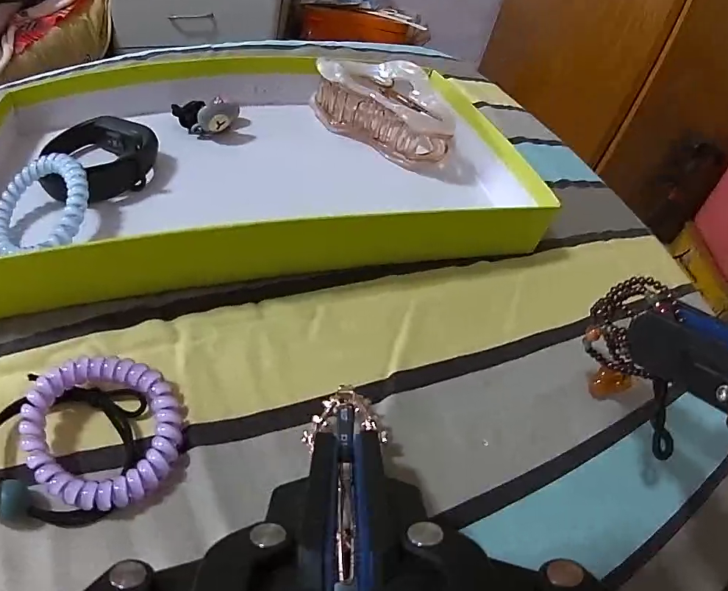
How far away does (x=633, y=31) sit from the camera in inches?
22.67

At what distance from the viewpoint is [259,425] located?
13.8 centimetres

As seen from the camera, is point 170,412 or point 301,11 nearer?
point 170,412

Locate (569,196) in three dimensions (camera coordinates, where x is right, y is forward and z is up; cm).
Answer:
(14.0, 28.1, 6.9)

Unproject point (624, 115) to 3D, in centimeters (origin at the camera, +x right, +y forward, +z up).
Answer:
(45.2, 64.6, 31.8)

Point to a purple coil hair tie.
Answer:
[101,433]

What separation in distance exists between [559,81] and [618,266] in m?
0.79

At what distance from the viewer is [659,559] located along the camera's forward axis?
132 millimetres

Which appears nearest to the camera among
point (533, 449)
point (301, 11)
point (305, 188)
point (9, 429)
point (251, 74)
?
point (9, 429)

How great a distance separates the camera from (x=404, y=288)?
19.0cm

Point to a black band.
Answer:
[108, 157]

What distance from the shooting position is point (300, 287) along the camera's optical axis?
178 mm

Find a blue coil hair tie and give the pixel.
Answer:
(42, 205)

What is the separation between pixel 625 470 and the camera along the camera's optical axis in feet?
0.51

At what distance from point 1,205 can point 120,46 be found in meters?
0.94

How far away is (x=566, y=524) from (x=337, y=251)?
0.444ft

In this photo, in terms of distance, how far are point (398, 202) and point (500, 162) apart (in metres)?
0.07

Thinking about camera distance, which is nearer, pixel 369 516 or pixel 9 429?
pixel 369 516

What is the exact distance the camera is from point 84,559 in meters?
0.10

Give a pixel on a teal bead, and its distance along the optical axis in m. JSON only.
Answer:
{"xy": [9, 495], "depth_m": 0.092}

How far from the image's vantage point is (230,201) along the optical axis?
199mm

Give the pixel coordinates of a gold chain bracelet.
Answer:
[348,392]

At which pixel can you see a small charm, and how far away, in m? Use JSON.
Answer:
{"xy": [211, 120], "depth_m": 0.214}
